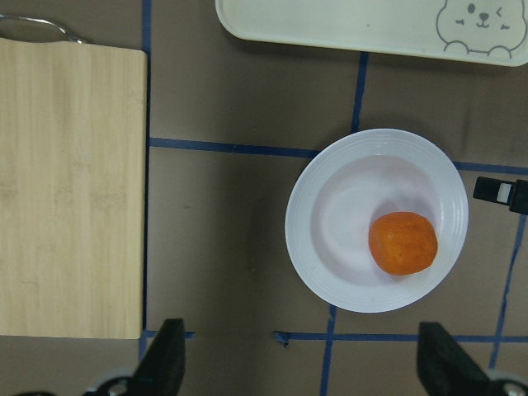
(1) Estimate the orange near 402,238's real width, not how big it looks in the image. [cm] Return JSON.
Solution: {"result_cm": 7.4}
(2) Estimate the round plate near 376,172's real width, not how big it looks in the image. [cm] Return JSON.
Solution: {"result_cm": 22.4}
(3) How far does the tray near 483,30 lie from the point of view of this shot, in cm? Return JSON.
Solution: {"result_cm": 44.6}
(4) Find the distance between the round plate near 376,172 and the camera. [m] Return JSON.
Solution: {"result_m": 0.456}
